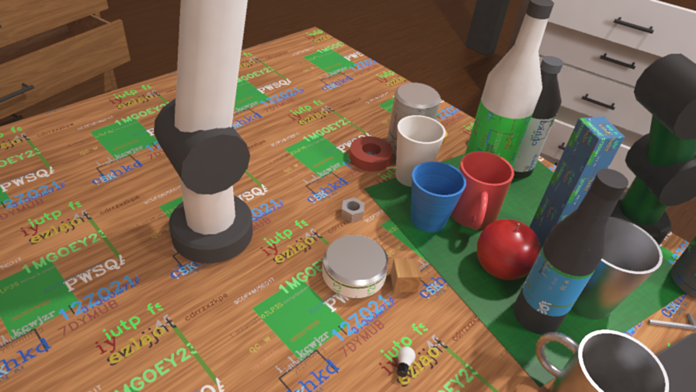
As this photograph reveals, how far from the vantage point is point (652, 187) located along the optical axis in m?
0.715

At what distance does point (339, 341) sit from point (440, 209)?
0.759 feet

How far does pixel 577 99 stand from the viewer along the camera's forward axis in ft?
5.921

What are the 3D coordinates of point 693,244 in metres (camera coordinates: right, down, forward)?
(0.460, 0.065, 0.701)

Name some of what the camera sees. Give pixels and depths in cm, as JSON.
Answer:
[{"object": "hex key", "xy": [676, 324], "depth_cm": 67.7}, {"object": "mug", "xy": [481, 191], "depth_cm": 73.4}, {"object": "can", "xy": [355, 266], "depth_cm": 66.5}, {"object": "box", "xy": [576, 172], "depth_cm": 65.8}]

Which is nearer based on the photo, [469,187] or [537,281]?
[537,281]

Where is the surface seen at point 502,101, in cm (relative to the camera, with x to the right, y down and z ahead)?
(21.3, -13.0, 72.4)

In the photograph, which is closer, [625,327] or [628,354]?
[628,354]

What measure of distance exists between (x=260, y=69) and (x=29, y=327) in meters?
0.650

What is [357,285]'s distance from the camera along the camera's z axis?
649 millimetres

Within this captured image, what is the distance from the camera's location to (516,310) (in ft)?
2.180

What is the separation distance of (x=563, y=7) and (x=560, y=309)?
4.134 feet

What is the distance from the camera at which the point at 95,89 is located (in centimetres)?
185.4

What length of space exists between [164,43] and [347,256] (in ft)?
7.343

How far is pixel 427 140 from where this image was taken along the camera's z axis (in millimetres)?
837

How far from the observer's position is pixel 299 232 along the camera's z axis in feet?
2.451

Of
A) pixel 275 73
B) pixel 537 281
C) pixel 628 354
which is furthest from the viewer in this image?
pixel 275 73

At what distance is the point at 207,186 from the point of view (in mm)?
610
